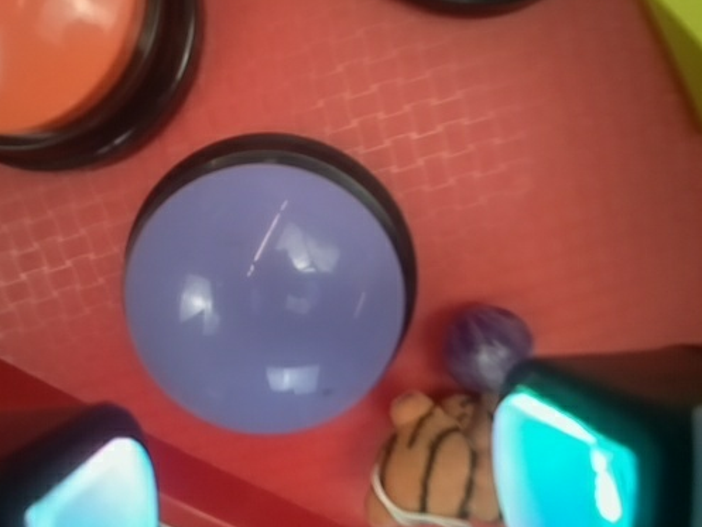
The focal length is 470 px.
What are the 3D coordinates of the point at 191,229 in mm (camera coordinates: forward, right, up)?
(106, -37, 8)

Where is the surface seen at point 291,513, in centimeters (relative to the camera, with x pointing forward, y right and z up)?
(15.9, -2.1, -8.8)

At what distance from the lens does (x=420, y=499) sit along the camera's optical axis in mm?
126

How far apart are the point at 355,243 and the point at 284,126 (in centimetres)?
4.9

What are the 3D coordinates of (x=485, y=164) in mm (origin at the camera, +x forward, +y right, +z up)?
(144, 41, 30)

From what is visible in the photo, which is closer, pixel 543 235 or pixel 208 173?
pixel 208 173

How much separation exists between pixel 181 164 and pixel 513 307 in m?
0.11

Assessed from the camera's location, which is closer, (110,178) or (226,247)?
(226,247)

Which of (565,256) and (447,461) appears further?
(565,256)

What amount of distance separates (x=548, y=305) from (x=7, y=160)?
0.556ft

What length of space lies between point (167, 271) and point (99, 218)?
48 mm

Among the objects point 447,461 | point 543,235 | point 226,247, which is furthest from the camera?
point 543,235

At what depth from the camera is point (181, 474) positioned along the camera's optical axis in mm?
150

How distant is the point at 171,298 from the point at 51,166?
0.185 ft

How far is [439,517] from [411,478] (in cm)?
1.4

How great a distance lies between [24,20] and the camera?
0.318 feet

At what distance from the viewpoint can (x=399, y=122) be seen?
14.0cm

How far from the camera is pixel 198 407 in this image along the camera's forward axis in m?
0.12

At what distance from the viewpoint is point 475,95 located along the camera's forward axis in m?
0.14

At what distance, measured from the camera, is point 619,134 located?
147 millimetres

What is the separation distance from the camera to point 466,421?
0.14 meters

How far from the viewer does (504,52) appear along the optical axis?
13.9cm

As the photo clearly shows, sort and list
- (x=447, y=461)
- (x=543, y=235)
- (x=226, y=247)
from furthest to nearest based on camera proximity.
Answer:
(x=543, y=235) > (x=447, y=461) > (x=226, y=247)
